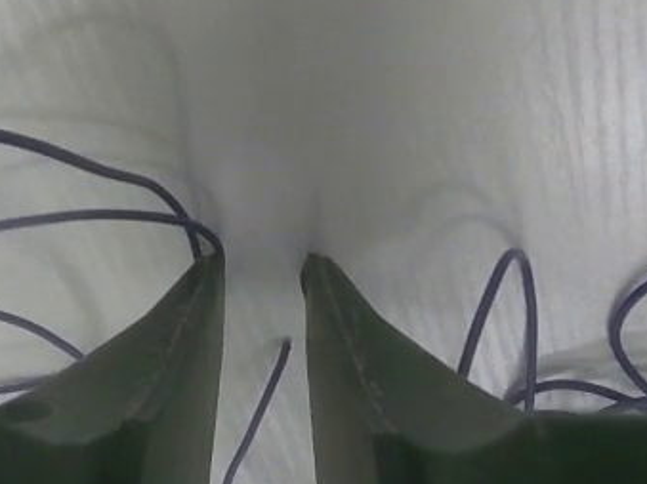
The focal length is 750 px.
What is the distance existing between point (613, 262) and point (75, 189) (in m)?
0.108

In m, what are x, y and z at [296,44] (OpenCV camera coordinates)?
(-0.005, -0.036, 0.132)

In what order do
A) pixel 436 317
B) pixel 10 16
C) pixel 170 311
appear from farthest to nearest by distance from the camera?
pixel 436 317 > pixel 10 16 > pixel 170 311

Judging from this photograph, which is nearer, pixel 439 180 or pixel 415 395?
pixel 415 395

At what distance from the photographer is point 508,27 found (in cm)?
12.7

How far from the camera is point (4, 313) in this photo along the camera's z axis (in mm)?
172

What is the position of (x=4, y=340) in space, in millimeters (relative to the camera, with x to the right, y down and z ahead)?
(-77, 24, 176)

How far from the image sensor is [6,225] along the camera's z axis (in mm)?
160

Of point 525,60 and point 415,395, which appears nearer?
point 415,395

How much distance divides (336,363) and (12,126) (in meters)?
0.091

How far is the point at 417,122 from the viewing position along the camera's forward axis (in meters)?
0.137

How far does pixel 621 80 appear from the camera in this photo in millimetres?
129

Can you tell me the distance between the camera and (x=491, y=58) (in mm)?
129

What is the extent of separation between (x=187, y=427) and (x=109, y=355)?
0.015 m

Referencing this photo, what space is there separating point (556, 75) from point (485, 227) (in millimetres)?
32

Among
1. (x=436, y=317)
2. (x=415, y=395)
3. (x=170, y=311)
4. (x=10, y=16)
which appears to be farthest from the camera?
(x=436, y=317)

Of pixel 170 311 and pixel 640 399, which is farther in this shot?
pixel 640 399

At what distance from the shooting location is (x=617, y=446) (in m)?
0.034

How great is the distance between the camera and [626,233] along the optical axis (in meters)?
0.142

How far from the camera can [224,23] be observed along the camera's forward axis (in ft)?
0.432

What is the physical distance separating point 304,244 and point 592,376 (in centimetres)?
6.5

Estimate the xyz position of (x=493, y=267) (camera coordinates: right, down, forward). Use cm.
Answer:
(3.3, 0.5, 14.9)
